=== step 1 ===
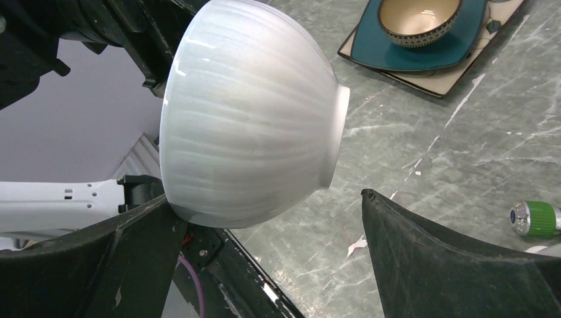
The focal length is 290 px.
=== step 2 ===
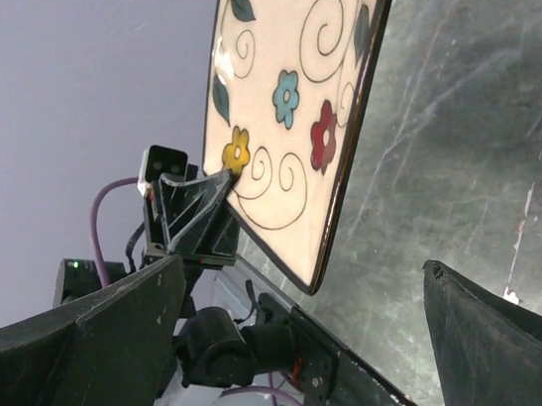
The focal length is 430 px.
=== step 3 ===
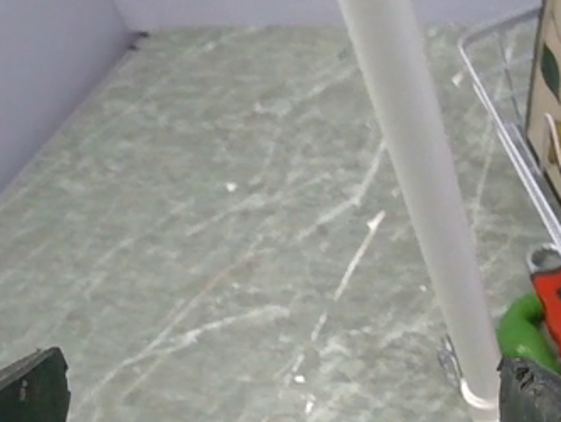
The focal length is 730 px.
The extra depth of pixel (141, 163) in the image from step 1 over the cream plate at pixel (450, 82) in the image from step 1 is 27.0 cm.
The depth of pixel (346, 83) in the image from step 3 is 81.0 cm.
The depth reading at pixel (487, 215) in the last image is 60.5 cm.
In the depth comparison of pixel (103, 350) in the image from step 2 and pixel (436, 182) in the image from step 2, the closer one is pixel (103, 350) in the image from step 2.
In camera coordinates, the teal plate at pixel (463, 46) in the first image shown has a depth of 40.8 cm.
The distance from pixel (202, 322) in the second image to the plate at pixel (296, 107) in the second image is 33.2 cm.
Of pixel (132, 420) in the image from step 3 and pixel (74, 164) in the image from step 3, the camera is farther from pixel (74, 164) in the image from step 3.
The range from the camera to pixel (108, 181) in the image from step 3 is 85.8 cm.
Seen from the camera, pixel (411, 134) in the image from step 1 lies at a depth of 42.5 cm.
